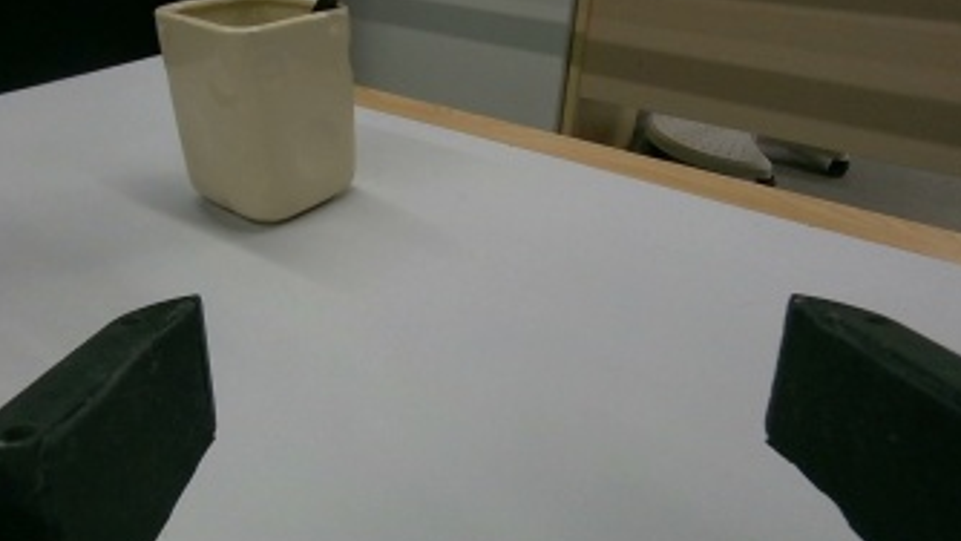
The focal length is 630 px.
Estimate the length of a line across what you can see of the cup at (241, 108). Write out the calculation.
Actual span ~ 9.6 cm
Edge pixels: (178, 119), (351, 90)
Span in the image = sqrt((351 - 178)**2 + (119 - 90)**2) = 175 px
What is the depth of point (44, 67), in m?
0.950
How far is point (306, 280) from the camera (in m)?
0.309
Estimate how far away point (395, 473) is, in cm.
21.3
